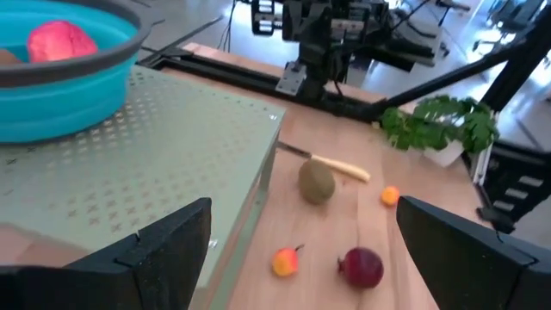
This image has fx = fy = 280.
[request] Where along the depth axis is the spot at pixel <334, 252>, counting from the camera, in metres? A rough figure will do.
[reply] 0.37 m
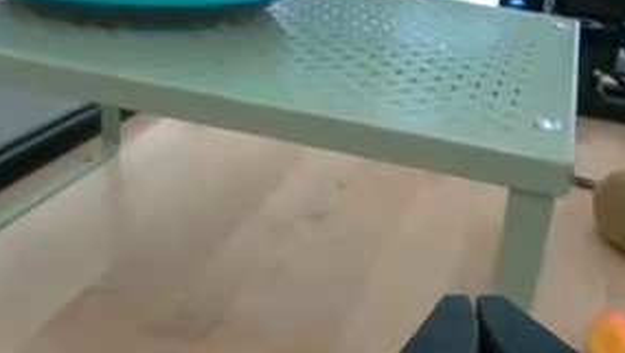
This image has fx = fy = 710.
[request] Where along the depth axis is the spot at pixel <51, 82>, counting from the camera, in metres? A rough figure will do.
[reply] 0.26 m
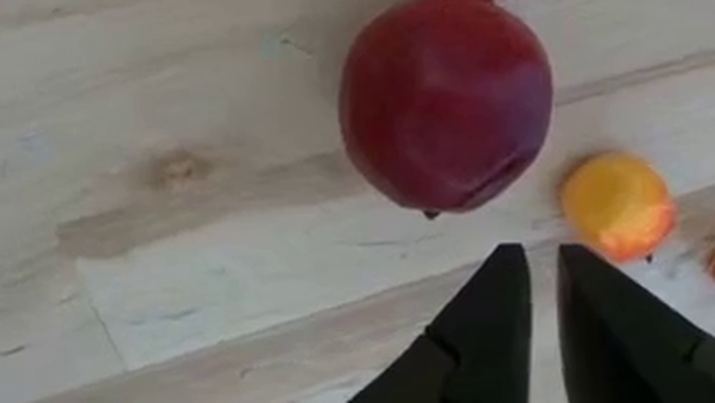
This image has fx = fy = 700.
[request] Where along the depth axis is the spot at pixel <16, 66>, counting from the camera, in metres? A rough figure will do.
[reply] 0.15 m
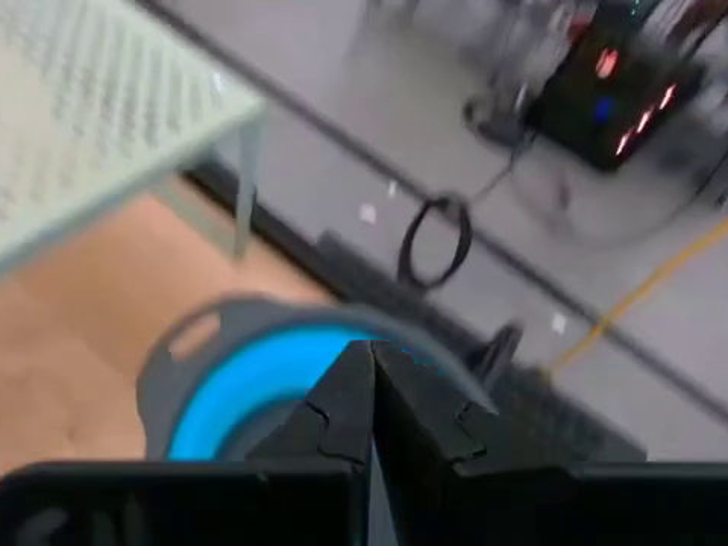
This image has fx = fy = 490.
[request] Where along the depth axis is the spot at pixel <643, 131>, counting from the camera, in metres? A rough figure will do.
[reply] 2.08 m
